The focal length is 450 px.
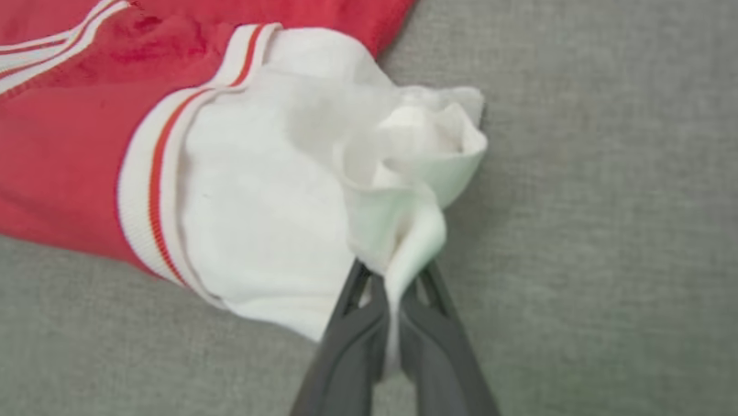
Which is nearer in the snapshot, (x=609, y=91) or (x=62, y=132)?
(x=609, y=91)

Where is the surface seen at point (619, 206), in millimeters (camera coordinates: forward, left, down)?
(123, -71, -1)

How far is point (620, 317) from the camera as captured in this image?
0.375 ft

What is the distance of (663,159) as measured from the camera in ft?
0.409

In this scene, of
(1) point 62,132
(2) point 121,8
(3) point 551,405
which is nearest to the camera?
(3) point 551,405

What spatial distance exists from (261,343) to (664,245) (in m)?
0.122

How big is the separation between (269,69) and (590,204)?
0.372 feet

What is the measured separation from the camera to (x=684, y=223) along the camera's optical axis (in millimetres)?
118

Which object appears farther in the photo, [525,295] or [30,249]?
[30,249]

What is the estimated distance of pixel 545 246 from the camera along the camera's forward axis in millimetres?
124

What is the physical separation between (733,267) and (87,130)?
20.4cm

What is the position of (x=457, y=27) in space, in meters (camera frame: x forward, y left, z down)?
(0.157, -0.031, -0.063)

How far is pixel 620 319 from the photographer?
11.4 centimetres

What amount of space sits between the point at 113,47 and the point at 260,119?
11.2 cm

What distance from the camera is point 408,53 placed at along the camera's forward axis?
159 mm

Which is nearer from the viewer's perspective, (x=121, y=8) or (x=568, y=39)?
(x=568, y=39)

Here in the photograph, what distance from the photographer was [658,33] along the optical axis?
0.139m

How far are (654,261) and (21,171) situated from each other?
210 millimetres

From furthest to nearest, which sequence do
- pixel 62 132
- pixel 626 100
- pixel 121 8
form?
pixel 121 8
pixel 62 132
pixel 626 100

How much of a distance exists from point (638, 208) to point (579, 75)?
0.152 ft

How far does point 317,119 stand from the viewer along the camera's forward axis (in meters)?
0.131

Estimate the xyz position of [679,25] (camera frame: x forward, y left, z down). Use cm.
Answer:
(13.9, -10.0, -5.9)

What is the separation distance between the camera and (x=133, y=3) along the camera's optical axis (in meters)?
0.208
